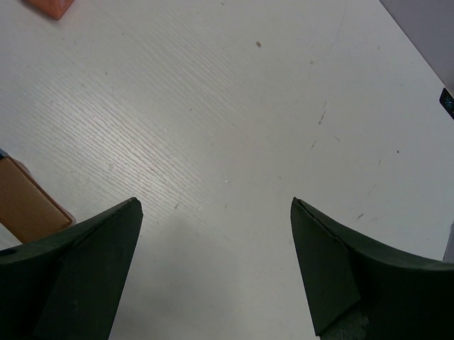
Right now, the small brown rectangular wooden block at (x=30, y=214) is 12.5 cm from the gripper tips.
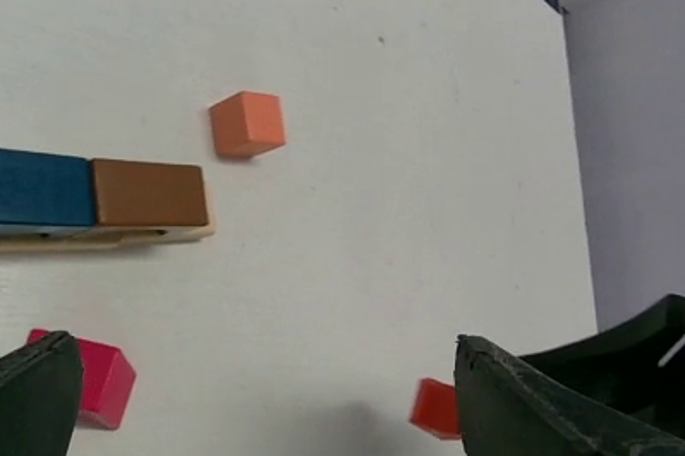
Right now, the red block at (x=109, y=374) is 16.3 cm from the gripper tips.
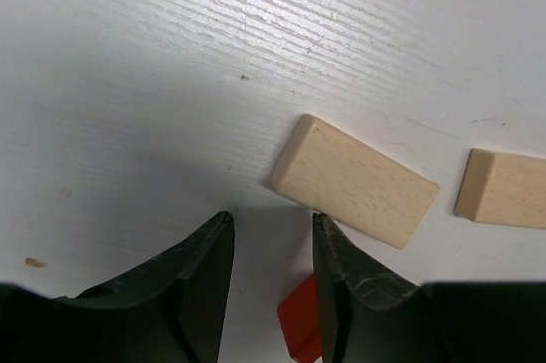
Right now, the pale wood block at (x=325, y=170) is 2.9 cm from the gripper tips.
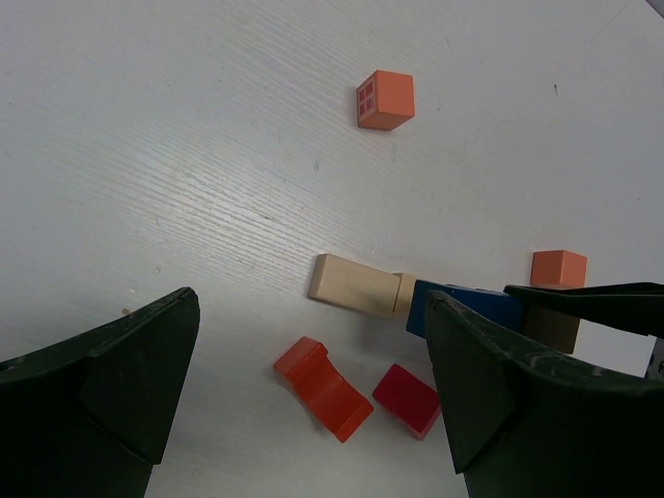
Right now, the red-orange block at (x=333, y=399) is 13.8 cm from the gripper tips.
